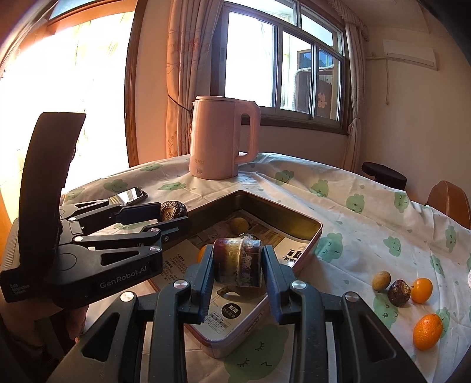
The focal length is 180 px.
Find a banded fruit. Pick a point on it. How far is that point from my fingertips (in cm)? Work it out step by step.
Where the fingertips would meet: at (238, 252), depth: about 12.9 cm
Banded fruit: at (237, 262), depth: about 10.2 cm
Forward = object depth - fingertip depth = 10.2 - 12.9 = -2.7 cm
Right of the fingertips: about -0.1 cm
Down from the fingertips: about -0.2 cm
Straight-line distance = sqrt(forward^2 + right^2 + down^2) = sqrt((-2.7)^2 + (-0.1)^2 + (-0.2)^2) = 2.7 cm
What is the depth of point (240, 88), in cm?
117.8
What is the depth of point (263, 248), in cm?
10.8
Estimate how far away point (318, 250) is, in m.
0.237
